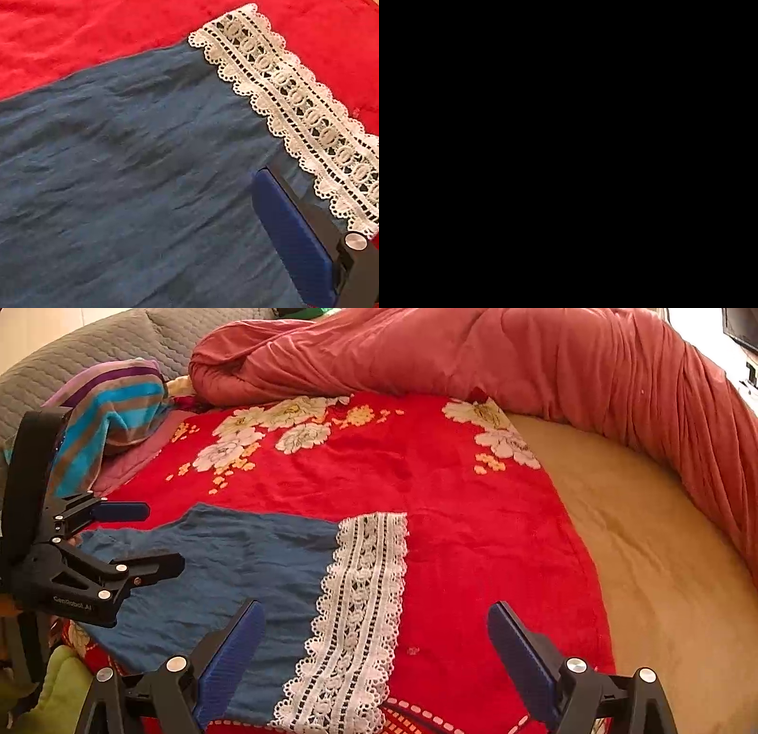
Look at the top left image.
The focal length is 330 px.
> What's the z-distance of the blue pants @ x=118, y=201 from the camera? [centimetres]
19.3
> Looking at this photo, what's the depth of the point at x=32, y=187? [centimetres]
18.7
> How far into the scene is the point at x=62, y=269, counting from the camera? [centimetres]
16.8
